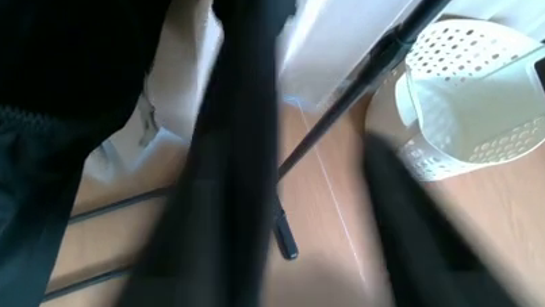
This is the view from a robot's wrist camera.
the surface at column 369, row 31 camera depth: 0.91 m
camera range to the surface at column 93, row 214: 1.15 m
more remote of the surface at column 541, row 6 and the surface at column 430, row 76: The surface at column 430, row 76
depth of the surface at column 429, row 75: 1.34 m
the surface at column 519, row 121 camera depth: 1.22 m
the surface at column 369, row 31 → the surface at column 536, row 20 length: 0.63 m
